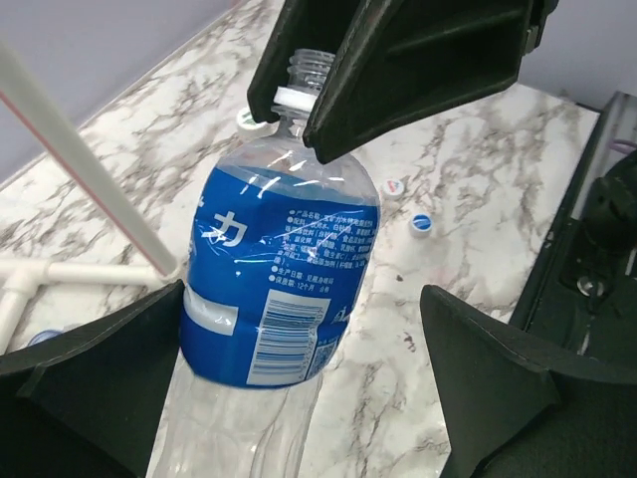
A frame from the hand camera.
### If a grasp were aimed at the exact centre of this view, on which side of the white cap @ (421,224) would the gripper close, right or left?
left

### Turning the image 90 degrees clockwise, in which half would the white cap @ (421,224) land, top or bottom?
bottom

